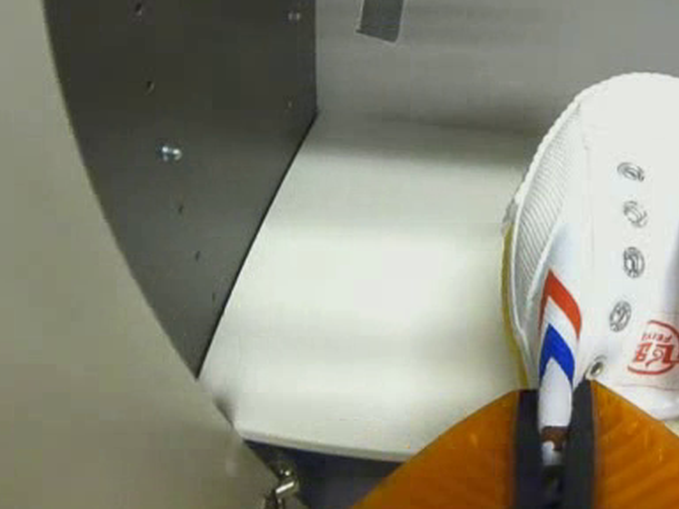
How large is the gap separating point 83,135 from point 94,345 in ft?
0.224

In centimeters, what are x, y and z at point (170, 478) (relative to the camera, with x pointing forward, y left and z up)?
(19.7, 7.2, -9.8)

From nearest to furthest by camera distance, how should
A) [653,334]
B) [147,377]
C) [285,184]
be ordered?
1. [653,334]
2. [147,377]
3. [285,184]

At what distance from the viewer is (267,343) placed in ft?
0.912

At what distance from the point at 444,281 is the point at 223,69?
0.163 metres

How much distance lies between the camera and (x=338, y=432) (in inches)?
9.46

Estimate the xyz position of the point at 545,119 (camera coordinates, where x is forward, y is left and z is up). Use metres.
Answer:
(0.383, -0.150, 0.112)

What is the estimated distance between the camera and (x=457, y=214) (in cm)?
33.3

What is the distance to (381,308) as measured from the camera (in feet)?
0.949

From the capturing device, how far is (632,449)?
0.313 ft

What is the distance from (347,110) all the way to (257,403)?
260 mm

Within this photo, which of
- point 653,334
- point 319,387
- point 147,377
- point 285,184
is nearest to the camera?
point 653,334

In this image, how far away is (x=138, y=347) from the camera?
177 millimetres

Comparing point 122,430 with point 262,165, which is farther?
point 262,165

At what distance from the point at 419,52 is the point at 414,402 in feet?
0.858

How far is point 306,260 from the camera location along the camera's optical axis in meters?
0.317

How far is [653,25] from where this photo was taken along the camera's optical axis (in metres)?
0.306

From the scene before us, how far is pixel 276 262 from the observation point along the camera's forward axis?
12.49 inches

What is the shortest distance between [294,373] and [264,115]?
16.0 cm

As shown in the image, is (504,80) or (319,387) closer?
(319,387)

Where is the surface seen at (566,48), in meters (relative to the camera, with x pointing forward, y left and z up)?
(0.336, -0.150, 0.158)

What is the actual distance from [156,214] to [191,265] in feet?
0.143

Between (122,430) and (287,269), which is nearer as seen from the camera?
(122,430)
